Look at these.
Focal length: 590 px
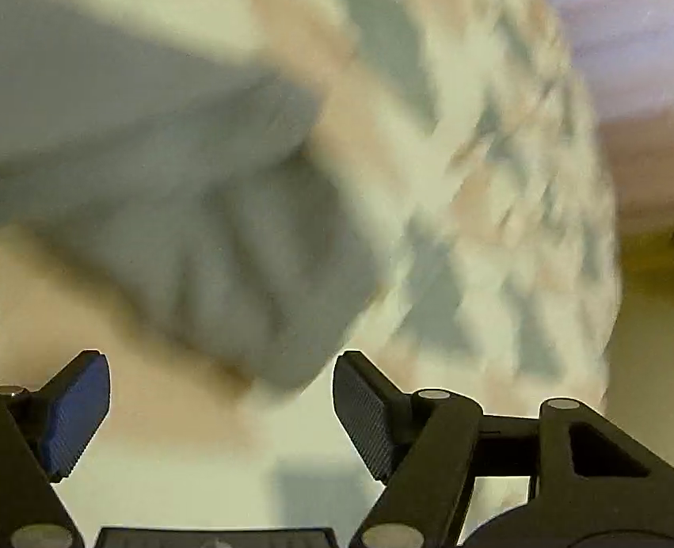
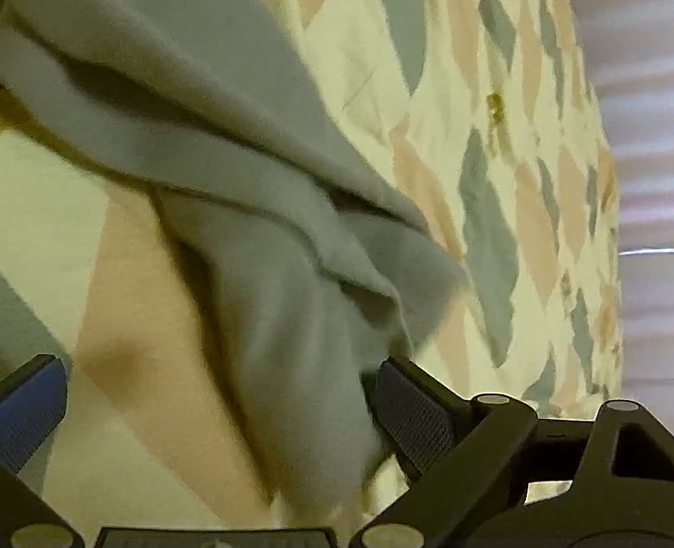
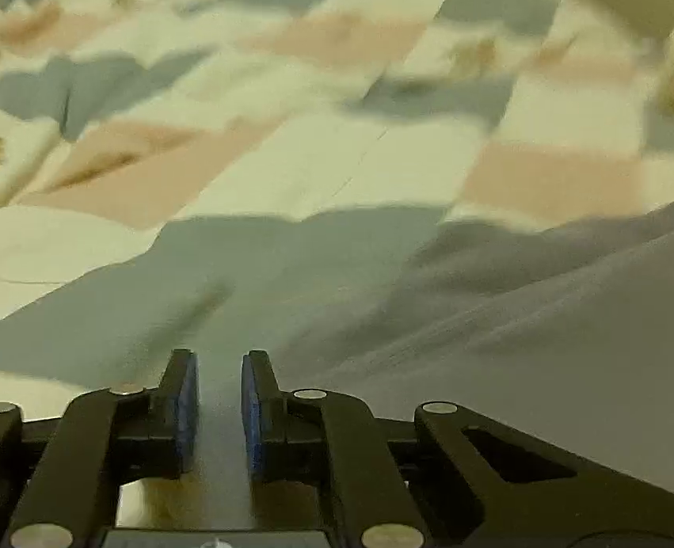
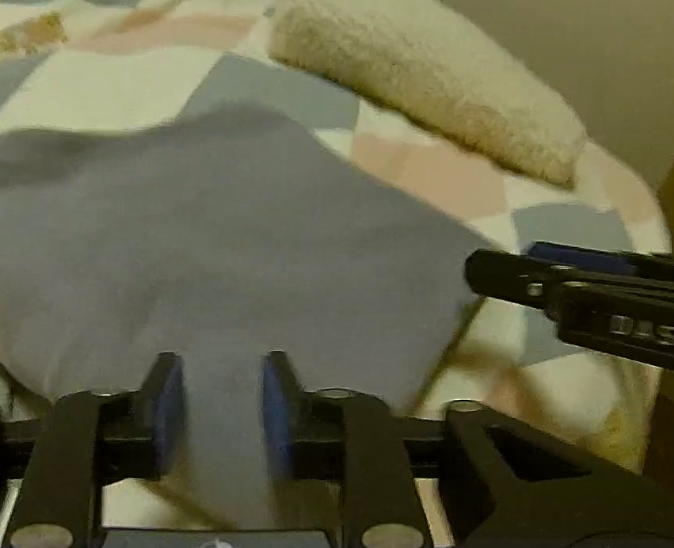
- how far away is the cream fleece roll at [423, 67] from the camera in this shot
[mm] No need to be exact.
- 457 mm
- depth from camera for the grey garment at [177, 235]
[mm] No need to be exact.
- 233 mm
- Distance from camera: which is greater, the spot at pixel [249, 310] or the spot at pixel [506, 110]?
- the spot at pixel [506, 110]
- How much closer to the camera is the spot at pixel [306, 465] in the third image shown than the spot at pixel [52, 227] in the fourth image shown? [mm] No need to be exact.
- 107 mm
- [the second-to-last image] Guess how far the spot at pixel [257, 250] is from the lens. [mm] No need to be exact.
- 263 mm
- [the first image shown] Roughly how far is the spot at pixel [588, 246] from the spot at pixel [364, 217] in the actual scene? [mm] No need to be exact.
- 863 mm
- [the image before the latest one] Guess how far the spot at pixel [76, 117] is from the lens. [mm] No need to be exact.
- 355 mm
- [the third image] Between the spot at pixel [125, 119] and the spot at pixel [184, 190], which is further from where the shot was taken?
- the spot at pixel [125, 119]
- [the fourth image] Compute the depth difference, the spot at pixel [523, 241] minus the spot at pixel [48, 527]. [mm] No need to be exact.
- 287 mm
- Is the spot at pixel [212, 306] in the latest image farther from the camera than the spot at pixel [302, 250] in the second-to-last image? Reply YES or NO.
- NO
